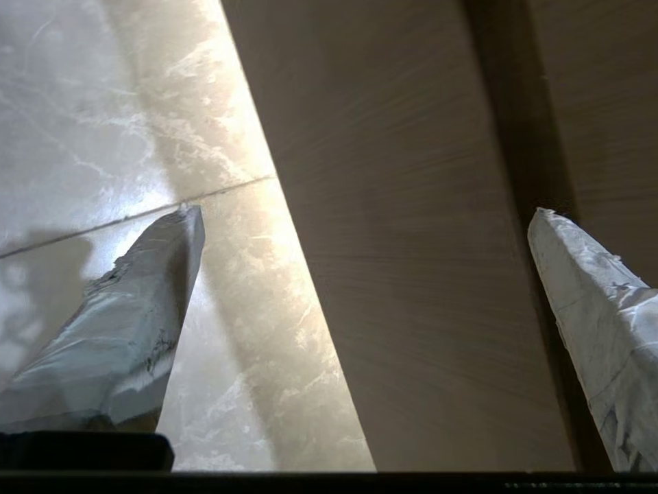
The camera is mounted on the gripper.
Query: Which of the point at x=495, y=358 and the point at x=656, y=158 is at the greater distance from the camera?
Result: point at x=495, y=358
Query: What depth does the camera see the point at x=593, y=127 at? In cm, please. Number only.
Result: 15.1
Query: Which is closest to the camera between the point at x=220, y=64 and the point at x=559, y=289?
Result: point at x=559, y=289
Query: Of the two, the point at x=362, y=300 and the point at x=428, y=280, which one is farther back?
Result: point at x=362, y=300
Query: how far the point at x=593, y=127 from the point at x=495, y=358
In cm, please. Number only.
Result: 13.2
